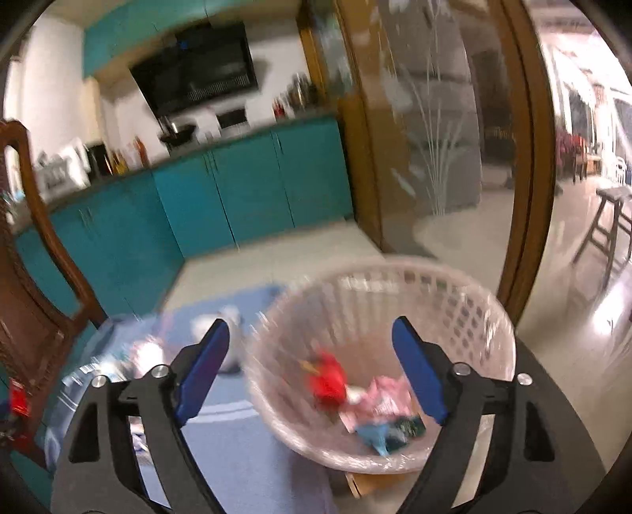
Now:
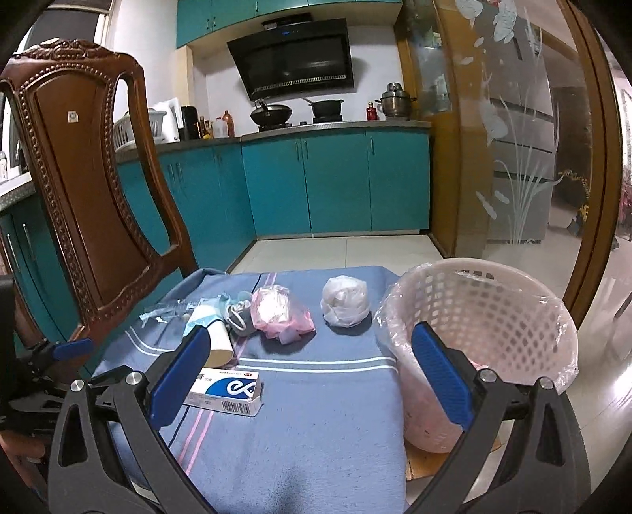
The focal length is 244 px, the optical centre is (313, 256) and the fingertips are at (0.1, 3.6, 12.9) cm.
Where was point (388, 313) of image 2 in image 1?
[250, 356]
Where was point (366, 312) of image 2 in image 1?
[239, 351]
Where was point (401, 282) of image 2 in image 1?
[270, 312]
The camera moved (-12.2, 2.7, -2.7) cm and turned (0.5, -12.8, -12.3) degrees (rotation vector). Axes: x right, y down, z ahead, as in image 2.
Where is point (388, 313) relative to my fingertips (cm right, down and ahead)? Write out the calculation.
In image 1: (250, 356)
Lens distortion: too large to triangulate
Estimated depth ≈ 26.9 cm
Right of the camera ≈ 8.8 cm
Down from the camera ≈ 6.6 cm
From the fingertips = (right, down, depth) − fingertips = (8.8, 6.6, 26.9) − (0.1, 3.6, 12.9) = (8.7, 3.0, 14.0) cm
Between the fingers? no
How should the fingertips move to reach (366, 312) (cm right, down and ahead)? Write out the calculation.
In image 1: (239, 351)
Lens distortion: too large to triangulate
Estimated depth ≈ 30.8 cm
Right of the camera ≈ 6.9 cm
Down from the camera ≈ 7.3 cm
From the fingertips = (right, down, depth) − fingertips = (6.9, 7.3, 30.8) − (0.1, 3.6, 12.9) = (6.8, 3.7, 17.9) cm
Between the fingers? no
